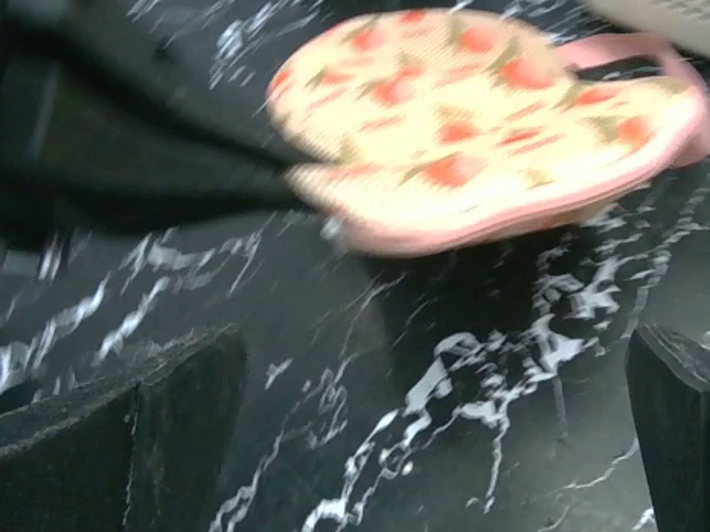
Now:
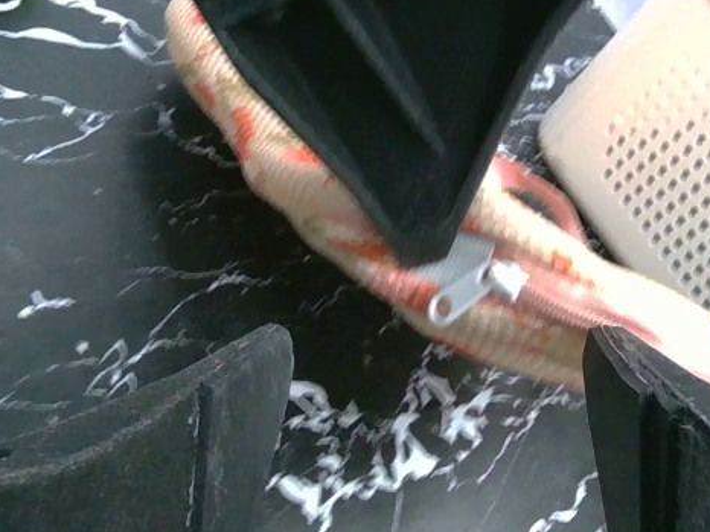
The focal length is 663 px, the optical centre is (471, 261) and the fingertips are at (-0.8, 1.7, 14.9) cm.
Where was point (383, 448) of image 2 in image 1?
[530, 353]
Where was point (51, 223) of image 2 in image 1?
[259, 321]
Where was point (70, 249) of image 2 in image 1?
[276, 330]
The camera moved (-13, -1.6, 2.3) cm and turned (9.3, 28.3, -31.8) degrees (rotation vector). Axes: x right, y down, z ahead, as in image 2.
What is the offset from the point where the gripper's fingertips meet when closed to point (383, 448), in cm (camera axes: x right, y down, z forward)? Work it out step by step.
In image 1: (530, 353)
Lens distortion: small
Corrected for the turn = (530, 353) rotated by (-9.3, -28.3, 31.8) degrees = (97, 399)
Disparity in x = 97 − 383 = -286 px
Pixels from centre = 97 − 471 = -374 px
Depth = (focal length × move right − pixels from centre × move ahead) ÷ disparity = (663 × (-13) − (-374) × 2.3) ÷ (-286) = (-8619 − (-860.2)) ÷ (-286) = -7758.8 ÷ (-286) = 27.1 cm
Right of the camera = (x − centre x) × depth ÷ focal length = (383 − 471) × 27.1 ÷ 663 = -3.6 cm
Down from the camera = (y − centre y) × depth ÷ focal length = (448 − 261) × 27.1 ÷ 663 = 7.6 cm
Offset = (right, down, depth) − fingertips = (-3.6, 7.6, 27.1) − (-0.8, 1.7, 14.9) = (-2.8, 5.9, 12.2) cm
Would the fingertips close on that exact spot? no
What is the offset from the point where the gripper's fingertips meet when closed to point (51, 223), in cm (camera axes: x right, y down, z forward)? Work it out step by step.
In image 1: (259, 321)
Lens distortion: small
Corrected for the turn = (259, 321) rotated by (-9.3, -28.3, 31.8) degrees = (-240, 187)
Disparity in x = -240 − 51 = -291 px
Pixels from centre = -240 − 471 = -711 px
Depth = (focal length × move right − pixels from centre × move ahead) ÷ disparity = (663 × (-13) − (-711) × 2.3) ÷ (-291) = (-8619 − (-1635.3)) ÷ (-291) = -6983.7 ÷ (-291) = 24.0 cm
Right of the camera ≈ -15.4 cm
Down from the camera ≈ -1.4 cm
Offset = (right, down, depth) − fingertips = (-15.4, -1.4, 24.0) − (-0.8, 1.7, 14.9) = (-14.6, -3.1, 9.1) cm
Would the fingertips close on that exact spot? no
